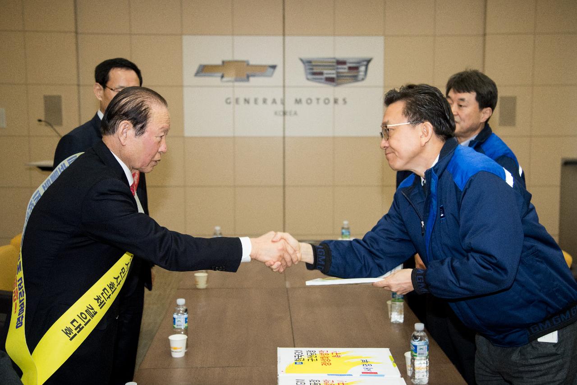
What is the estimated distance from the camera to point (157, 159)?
6.67 feet

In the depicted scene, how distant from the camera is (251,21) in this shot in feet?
21.4

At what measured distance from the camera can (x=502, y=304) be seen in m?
1.81

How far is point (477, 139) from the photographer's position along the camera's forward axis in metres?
3.06

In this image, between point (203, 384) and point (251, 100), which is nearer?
point (203, 384)

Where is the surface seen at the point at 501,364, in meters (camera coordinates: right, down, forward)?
(0.80, 0.65, 1.97)

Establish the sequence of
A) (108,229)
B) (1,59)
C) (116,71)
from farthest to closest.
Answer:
(1,59) > (116,71) > (108,229)

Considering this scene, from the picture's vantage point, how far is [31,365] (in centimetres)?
167

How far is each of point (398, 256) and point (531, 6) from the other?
17.8ft

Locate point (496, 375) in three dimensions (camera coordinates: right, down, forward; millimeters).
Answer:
(804, 707, 2041)

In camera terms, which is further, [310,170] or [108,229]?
[310,170]

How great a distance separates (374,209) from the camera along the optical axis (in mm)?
6879

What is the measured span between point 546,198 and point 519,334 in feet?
17.9

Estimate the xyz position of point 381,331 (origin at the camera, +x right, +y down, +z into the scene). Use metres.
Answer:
(0.39, 0.59, 2.23)

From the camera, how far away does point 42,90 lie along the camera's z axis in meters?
6.41

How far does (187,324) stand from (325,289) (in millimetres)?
920

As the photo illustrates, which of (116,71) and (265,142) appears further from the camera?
(265,142)

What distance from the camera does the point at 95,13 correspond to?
6418 mm

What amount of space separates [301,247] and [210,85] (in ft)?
15.1

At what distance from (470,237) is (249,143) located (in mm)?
5201

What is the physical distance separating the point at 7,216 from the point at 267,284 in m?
4.84

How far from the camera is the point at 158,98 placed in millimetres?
1958

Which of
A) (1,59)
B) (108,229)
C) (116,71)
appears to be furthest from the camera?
(1,59)
